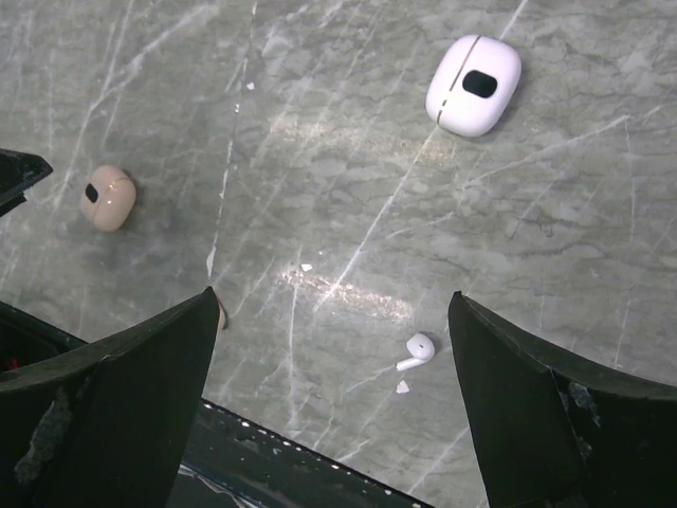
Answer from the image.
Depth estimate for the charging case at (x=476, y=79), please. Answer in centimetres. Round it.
23 cm.
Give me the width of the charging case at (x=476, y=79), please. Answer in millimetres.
45 mm.
